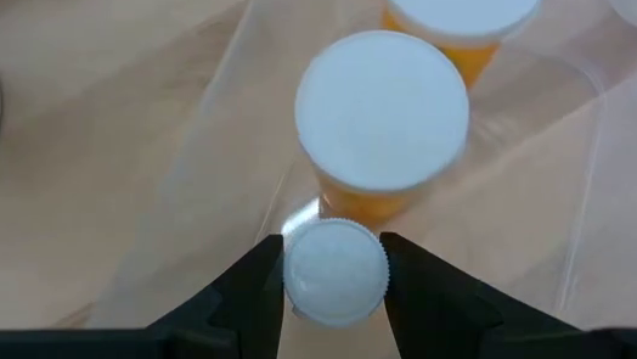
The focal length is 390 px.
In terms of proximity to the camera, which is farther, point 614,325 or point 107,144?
point 107,144

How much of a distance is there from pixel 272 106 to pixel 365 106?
0.287 feet

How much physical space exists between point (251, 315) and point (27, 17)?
0.721ft

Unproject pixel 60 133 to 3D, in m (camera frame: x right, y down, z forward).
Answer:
(-0.122, -0.022, 0.178)

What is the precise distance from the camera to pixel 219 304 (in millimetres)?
65

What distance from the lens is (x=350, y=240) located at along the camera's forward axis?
0.10 m

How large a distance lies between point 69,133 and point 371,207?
0.15m

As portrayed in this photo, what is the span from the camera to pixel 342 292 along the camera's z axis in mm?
94

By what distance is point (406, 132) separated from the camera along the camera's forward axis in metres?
0.10

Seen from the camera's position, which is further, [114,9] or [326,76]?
[114,9]

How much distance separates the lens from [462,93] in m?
0.10

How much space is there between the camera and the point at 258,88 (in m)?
0.18

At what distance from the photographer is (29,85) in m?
0.18

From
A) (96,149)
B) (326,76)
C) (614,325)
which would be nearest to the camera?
(326,76)

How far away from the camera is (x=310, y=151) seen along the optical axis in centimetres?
9.8

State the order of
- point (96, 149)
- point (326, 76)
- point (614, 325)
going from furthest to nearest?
point (96, 149) → point (614, 325) → point (326, 76)

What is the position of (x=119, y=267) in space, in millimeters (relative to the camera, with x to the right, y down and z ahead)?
(-85, 37, 162)

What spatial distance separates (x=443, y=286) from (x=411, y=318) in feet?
0.05

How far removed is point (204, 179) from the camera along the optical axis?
0.17 meters

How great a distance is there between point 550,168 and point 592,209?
2.3 centimetres

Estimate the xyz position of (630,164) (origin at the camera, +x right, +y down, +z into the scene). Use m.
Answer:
(0.129, -0.006, 0.171)

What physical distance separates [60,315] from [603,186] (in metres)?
0.23

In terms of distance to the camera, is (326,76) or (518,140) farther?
(518,140)
